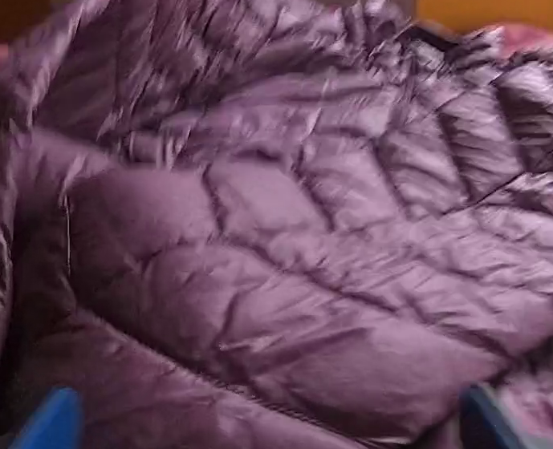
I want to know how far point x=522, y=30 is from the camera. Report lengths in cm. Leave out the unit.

79.9

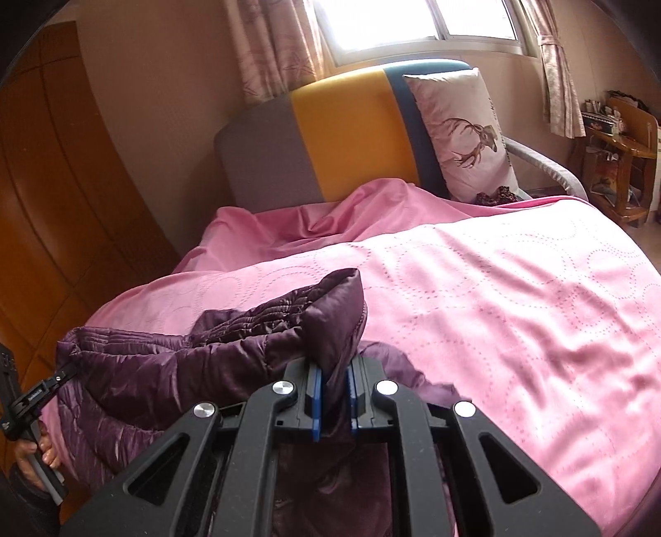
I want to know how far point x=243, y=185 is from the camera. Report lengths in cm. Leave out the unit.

97.6

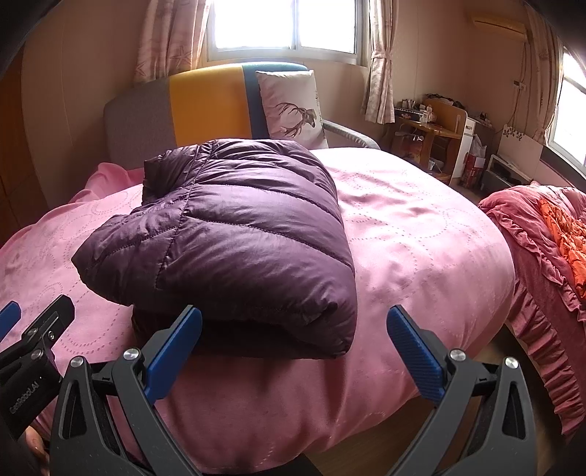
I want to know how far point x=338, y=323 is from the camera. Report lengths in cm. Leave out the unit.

15.7

